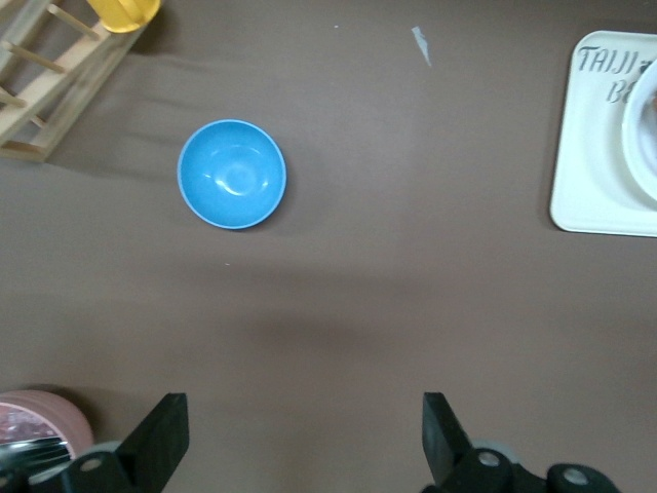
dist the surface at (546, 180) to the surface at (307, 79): 14.0 in
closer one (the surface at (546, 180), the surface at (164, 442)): the surface at (164, 442)
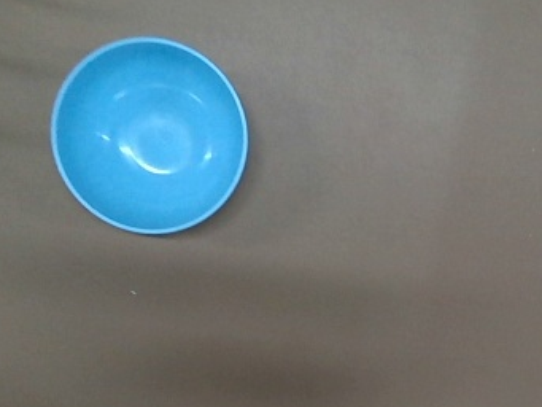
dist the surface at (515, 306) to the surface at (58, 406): 15.2 in
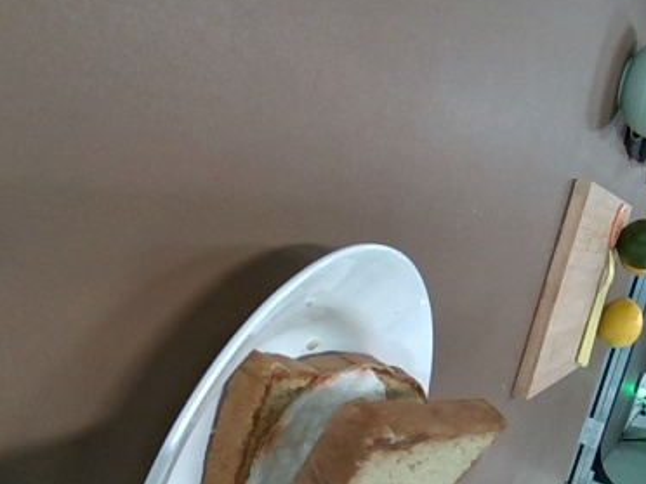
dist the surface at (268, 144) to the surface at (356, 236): 3.5 in
